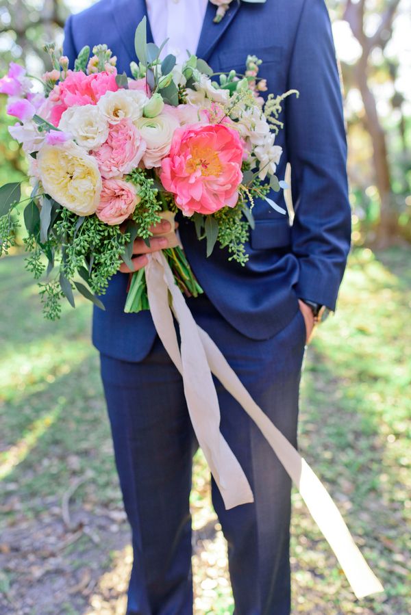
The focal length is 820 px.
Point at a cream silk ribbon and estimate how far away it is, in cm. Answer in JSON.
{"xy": [211, 435], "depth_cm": 125.0}
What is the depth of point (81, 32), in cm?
134.8
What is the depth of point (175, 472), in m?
1.381
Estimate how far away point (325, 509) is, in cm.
129.9
